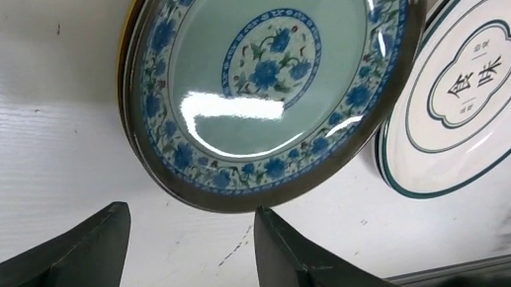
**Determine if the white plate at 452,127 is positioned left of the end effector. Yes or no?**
no

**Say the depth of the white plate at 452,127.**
The white plate at 452,127 sits about 0.286 meters away.

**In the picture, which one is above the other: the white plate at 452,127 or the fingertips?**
In the picture, the white plate at 452,127 is above the fingertips.

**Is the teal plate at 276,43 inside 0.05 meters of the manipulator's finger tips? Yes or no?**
no

